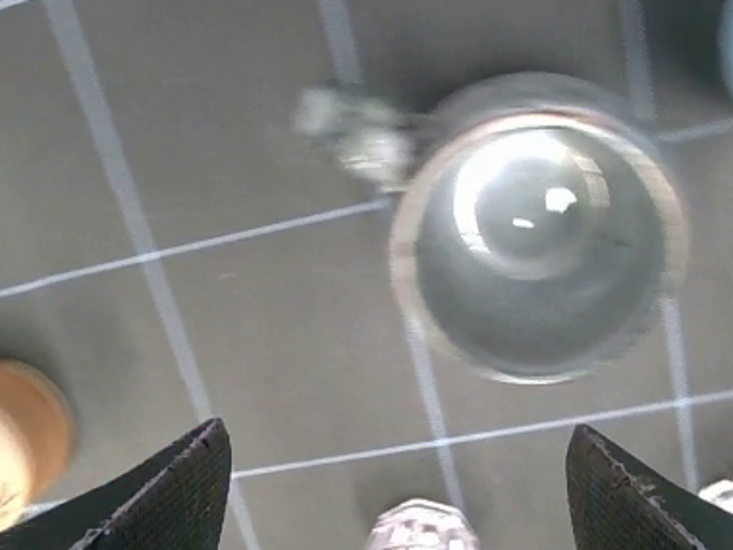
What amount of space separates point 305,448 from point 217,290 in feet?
0.271

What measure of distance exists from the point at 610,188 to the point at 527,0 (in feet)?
0.246

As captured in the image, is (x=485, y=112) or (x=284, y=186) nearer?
(x=485, y=112)

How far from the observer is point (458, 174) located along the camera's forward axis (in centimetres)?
29.5

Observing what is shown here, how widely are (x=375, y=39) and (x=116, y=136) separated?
11.3 centimetres

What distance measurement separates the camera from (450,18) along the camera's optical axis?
0.936 feet

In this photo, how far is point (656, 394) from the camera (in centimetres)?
30.9

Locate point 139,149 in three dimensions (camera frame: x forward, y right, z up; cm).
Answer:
(31.9, -9.2, 5.0)

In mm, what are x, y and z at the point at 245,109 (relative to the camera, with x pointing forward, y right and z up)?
(307, -47, 64)

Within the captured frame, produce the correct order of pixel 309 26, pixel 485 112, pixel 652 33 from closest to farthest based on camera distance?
pixel 485 112, pixel 652 33, pixel 309 26

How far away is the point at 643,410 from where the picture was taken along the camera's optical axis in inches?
12.27

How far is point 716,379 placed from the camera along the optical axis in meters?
0.302

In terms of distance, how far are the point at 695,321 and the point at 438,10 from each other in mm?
157

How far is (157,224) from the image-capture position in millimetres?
327

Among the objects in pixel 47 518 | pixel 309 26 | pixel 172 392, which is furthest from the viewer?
pixel 172 392

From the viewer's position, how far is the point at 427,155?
0.220 m

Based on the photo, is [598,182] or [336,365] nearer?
[598,182]

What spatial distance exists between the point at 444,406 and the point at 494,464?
0.036 m

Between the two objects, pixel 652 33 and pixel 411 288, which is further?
pixel 652 33

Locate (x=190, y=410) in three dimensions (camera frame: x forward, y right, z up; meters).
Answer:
(0.349, -0.081, -0.063)

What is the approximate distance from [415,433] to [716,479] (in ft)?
0.438

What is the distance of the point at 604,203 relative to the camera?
11.50 inches

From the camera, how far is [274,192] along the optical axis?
314 mm
